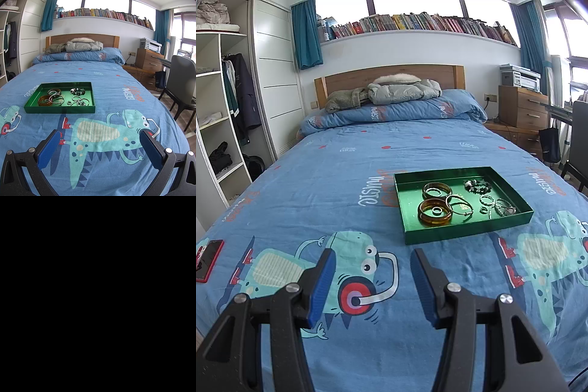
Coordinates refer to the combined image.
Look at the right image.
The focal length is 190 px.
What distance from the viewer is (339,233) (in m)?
0.370

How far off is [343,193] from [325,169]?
0.751 ft

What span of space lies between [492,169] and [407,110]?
3.430ft

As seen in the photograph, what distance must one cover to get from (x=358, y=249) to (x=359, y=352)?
19.0cm

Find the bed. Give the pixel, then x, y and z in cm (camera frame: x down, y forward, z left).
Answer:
(316, 181), at (-5.3, 59.4, 25.7)

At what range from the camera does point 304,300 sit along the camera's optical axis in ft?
0.215

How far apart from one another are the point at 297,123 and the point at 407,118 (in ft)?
3.913

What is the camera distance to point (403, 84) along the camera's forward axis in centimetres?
136.8

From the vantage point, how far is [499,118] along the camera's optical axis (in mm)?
1798

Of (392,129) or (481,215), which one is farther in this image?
(392,129)

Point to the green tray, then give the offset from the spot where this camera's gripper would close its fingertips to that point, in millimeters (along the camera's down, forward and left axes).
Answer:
(466, 233), offset (30, 202, -158)

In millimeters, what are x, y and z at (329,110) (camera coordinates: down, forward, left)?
(-708, 1338, 489)

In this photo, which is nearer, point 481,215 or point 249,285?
point 249,285

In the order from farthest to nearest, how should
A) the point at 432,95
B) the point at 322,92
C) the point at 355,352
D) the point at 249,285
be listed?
the point at 322,92, the point at 432,95, the point at 249,285, the point at 355,352

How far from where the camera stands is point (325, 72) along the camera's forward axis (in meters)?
1.599

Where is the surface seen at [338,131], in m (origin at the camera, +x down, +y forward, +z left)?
(-0.484, 1.267, 0.390)

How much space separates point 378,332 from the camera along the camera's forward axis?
20.6cm

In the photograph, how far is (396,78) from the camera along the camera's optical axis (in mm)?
1368

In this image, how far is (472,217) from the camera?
1.234 feet
